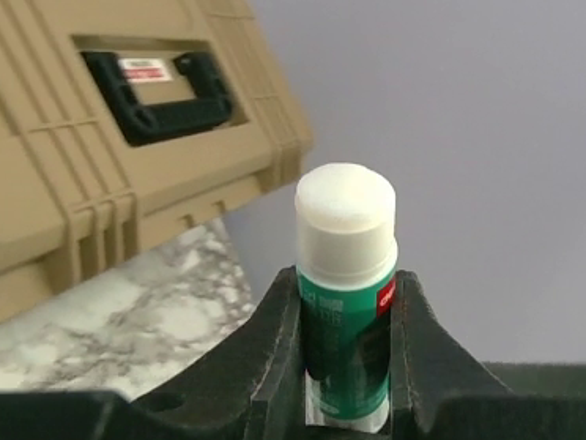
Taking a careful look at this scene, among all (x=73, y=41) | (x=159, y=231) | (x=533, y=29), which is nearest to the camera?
(x=73, y=41)

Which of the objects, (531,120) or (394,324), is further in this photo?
(531,120)

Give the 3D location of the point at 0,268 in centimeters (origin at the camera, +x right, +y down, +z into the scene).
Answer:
(-13.4, 2.3, 30.8)

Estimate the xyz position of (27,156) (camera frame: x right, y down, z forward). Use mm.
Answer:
(-134, -32, 335)

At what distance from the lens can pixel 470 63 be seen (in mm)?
711

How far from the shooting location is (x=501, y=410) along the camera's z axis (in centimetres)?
3.2

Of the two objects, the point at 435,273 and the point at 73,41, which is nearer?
the point at 73,41

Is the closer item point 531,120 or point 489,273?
point 531,120

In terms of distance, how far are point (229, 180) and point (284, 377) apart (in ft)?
1.479

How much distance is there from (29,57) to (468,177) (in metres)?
0.511

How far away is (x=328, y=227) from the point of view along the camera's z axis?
4.17 inches

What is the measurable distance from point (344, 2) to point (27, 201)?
56.7 centimetres

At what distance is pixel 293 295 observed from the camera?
0.125 meters

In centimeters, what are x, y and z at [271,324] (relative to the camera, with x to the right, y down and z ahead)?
(-0.3, 1.8, 10.9)

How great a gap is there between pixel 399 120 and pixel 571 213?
0.777 ft

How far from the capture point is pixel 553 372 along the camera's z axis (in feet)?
0.585

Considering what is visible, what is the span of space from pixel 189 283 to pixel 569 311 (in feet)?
1.464

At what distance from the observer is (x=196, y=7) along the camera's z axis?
55.2 cm

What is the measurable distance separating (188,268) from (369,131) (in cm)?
27.9

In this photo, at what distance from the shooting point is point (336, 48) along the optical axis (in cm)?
79.4

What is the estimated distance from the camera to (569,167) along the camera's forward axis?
66.7 centimetres

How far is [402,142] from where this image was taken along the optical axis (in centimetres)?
76.3

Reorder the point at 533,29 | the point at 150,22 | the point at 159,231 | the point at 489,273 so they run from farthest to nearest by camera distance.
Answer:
the point at 489,273 > the point at 533,29 > the point at 150,22 > the point at 159,231
